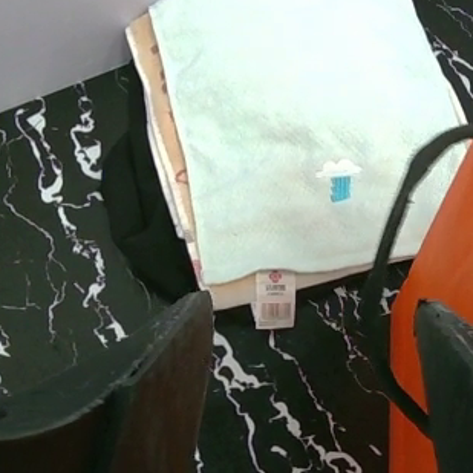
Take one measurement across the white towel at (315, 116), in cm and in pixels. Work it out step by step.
Actual size ≈ 22.9 cm
Edges: (183, 144), (447, 90)
Size in pixels = sqrt((447 - 183)^2 + (144 - 90)^2) = 269 px
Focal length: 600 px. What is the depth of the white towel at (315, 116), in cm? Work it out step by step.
Depth = focal length * actual size / size in pixels = 600 * 22.9 / 269 = 51.1 cm
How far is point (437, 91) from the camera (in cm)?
51.5
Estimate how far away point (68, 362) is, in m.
0.440
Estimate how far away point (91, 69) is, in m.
0.546
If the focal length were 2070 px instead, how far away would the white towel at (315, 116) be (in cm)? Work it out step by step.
Depth = focal length * actual size / size in pixels = 2070 * 22.9 / 269 = 176.2 cm
